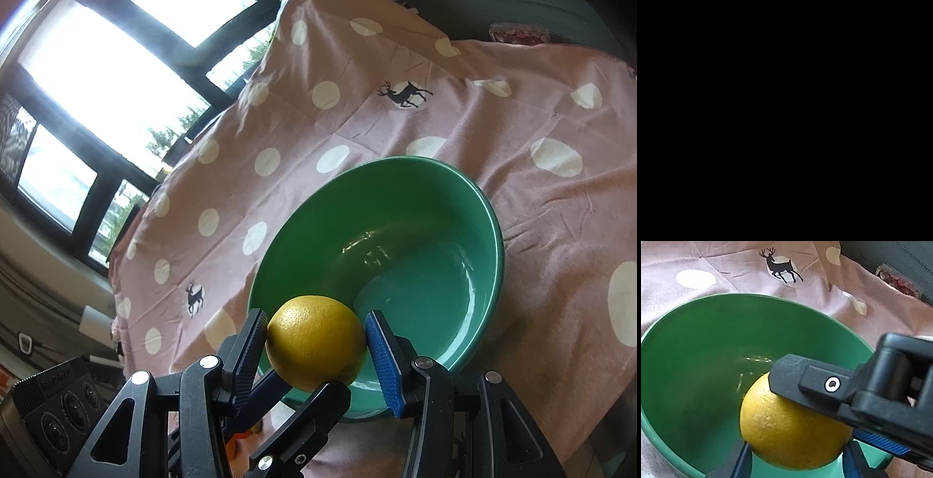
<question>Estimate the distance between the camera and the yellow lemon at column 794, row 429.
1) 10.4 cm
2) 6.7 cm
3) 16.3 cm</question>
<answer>1) 10.4 cm</answer>
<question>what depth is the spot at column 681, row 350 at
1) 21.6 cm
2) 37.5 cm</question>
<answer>1) 21.6 cm</answer>
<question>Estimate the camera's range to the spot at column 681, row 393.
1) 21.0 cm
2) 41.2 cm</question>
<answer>1) 21.0 cm</answer>
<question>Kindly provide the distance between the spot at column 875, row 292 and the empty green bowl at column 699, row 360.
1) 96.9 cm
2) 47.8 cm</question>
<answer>2) 47.8 cm</answer>
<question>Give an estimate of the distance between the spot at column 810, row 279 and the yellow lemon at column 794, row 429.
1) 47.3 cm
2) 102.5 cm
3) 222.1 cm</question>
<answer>1) 47.3 cm</answer>
